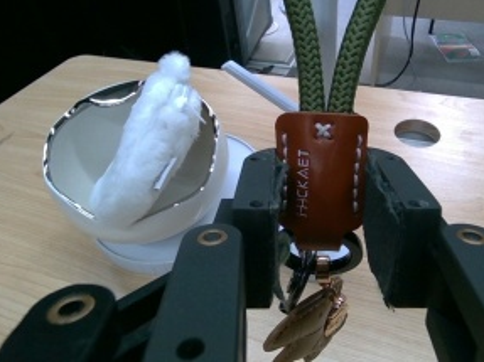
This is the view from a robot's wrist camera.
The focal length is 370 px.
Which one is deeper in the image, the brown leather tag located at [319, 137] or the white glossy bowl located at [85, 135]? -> The white glossy bowl.
